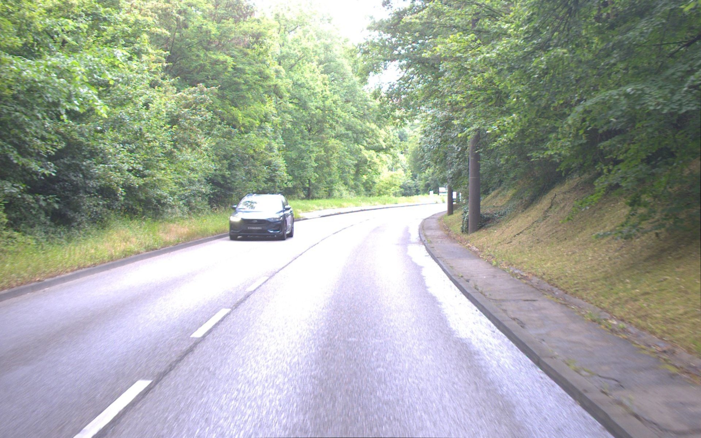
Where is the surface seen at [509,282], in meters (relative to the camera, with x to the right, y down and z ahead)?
(2.54, 1.06, 19.77)

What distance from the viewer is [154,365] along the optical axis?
35.9 ft

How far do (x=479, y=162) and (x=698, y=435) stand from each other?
110 feet

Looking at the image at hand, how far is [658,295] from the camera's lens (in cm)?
1470

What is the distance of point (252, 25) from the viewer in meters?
55.3

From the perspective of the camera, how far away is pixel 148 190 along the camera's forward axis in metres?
34.7

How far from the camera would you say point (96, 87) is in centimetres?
2446

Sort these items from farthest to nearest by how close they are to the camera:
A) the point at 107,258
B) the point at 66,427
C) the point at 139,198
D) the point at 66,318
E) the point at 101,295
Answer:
the point at 139,198
the point at 107,258
the point at 101,295
the point at 66,318
the point at 66,427

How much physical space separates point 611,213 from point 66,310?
13.3 metres

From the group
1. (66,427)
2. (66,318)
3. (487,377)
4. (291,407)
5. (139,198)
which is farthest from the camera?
(139,198)

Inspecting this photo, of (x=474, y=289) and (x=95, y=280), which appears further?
(x=95, y=280)

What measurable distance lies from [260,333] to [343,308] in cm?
288

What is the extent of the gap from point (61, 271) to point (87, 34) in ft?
27.7

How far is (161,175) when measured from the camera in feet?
112

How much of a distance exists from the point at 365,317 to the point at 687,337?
472 centimetres

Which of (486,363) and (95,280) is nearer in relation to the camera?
(486,363)

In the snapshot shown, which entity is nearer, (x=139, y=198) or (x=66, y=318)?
(x=66, y=318)

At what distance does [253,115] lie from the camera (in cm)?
5798

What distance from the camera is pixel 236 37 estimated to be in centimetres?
5470

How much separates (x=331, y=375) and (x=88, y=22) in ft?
61.9

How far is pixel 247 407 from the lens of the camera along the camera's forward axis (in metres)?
8.94

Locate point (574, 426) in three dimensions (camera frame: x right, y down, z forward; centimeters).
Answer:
(150, 140, 829)

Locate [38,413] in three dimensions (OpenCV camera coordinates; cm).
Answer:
(-214, 137, 864)
